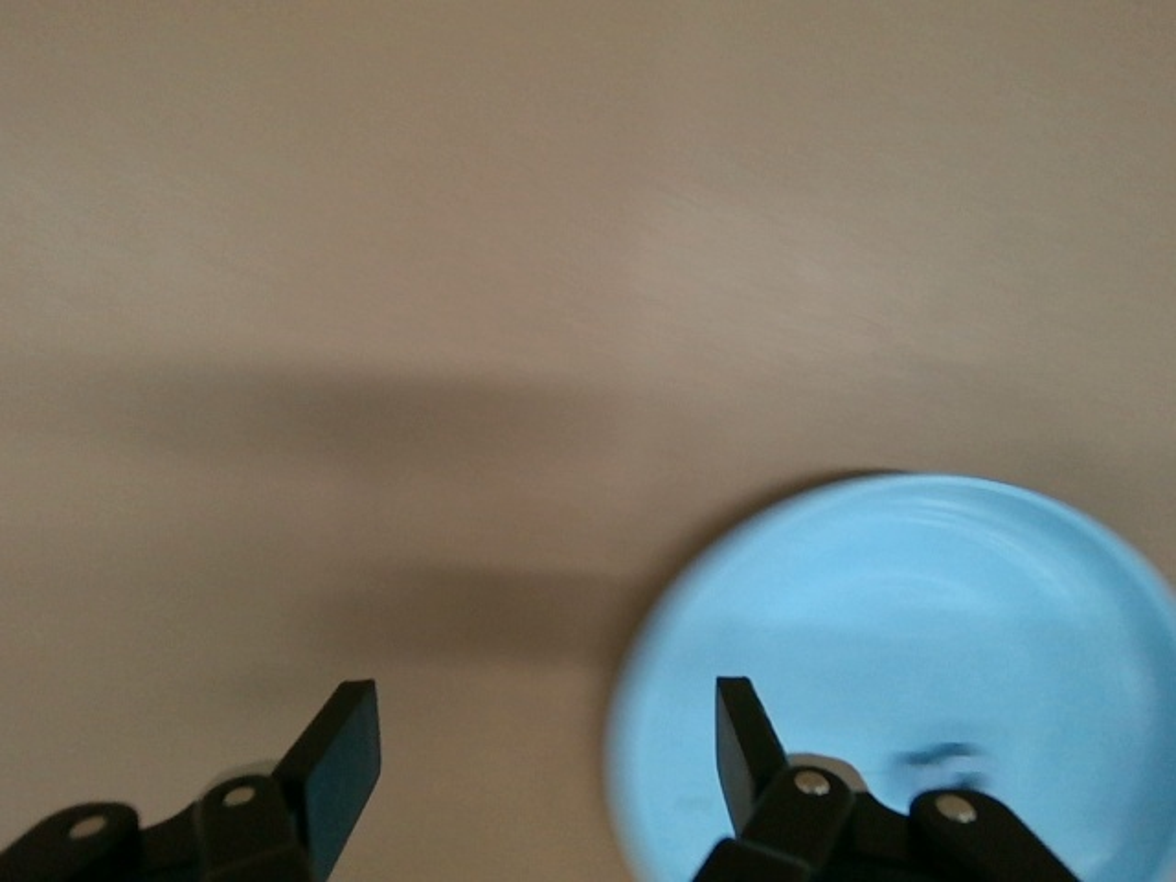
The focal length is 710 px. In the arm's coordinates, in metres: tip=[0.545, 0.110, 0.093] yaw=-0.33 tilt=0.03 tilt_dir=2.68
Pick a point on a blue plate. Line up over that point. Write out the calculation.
Blue plate: at (932, 629)
Where the gripper would land: (568, 580)
Offset right in the image ~ 0.130 m
Offset up in the image ~ -0.018 m
Image right, in the arm's axes = (cos(yaw), sin(yaw)) = (cos(-0.33), sin(-0.33)) = (0.946, -0.324)
Image up, in the arm's axes = (-sin(yaw), cos(yaw)) = (0.324, 0.946)
Move = offset right * image right + offset up * image up = 0.130 * (0.946, -0.324) + (-0.018) * (0.324, 0.946) = (0.117, -0.059) m
New position = tip + move = (0.545, 0.110) + (0.117, -0.059) = (0.662, 0.051) m
Length of the move = sqrt(0.117**2 + (-0.059)**2) = 0.131 m
Already lined up (within 0.02 m)? 0.131 >= 0.02, so no
